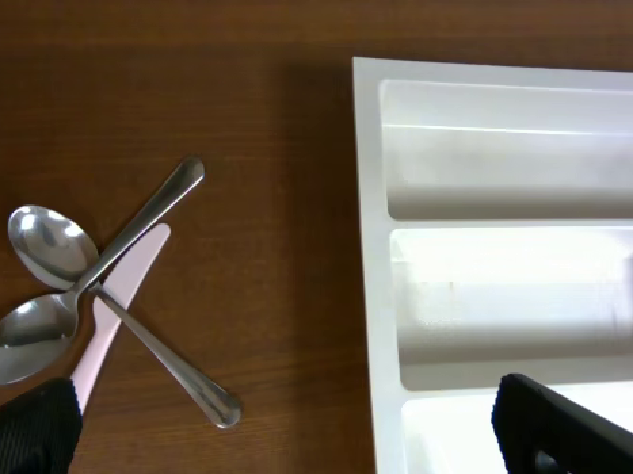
Q1. With respect to the gripper, is the white container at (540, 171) located on the left or on the right?
A1. right

Q2. Distance the end effector must still advance to come level with the white container?
A2. approximately 26.7 cm

Q3. Advance the TCP 30 cm along its approach direction: would it remain short of the metal utensil at (54, 248)? (yes/no)
A3. no

Q4. Sideways distance, fingertips to the metal utensil at (54, 248)?
A4. 15.2 cm to the left

